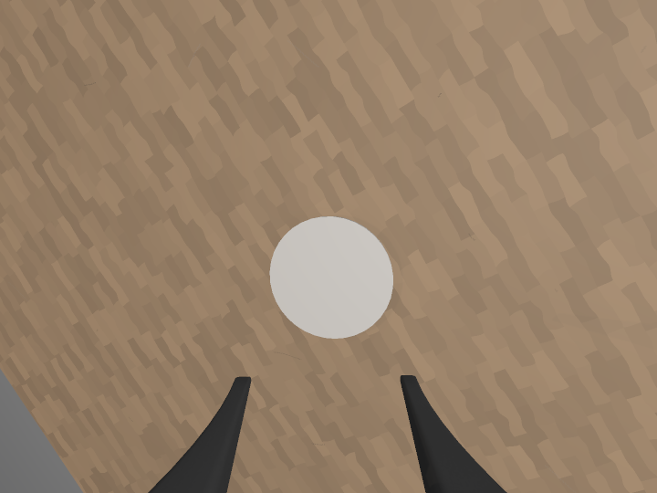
[INFO] tip-to-point at (516, 212) offset: 4.8 in to the right; 1.9 in up; 3.2 in forward
[INFO] the point at (385, 71) left or right of hand: right
[INFO] Image vertical correction to aim the jaws at the point at (346, 78): up
[INFO] lateral correction for the point at (346, 78): right
[INFO] gripper-frame vertical shift to the point at (385, 71): 5.0 in up
